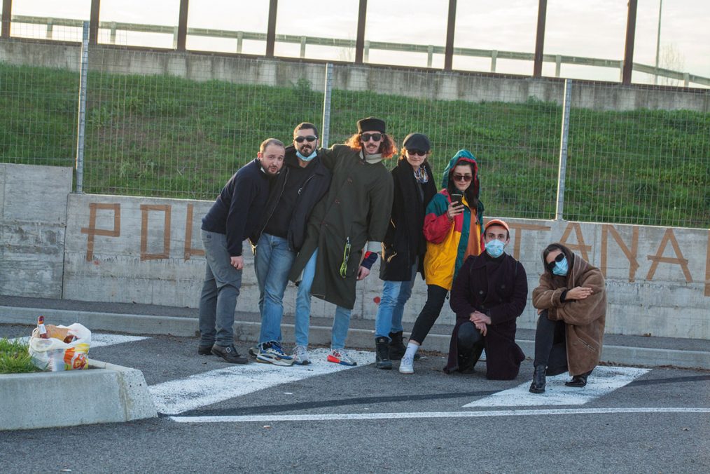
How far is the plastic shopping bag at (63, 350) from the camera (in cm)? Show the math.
Edge pixels: (28, 347), (90, 347)
Physical size ≈ 37.4 cm
Apparent size = 90 - 28 = 62 px
Focal length ≈ 970 px
Distance = focal length * physical size / apparent size = 970 * 37.4 / 62 = 585.1 cm
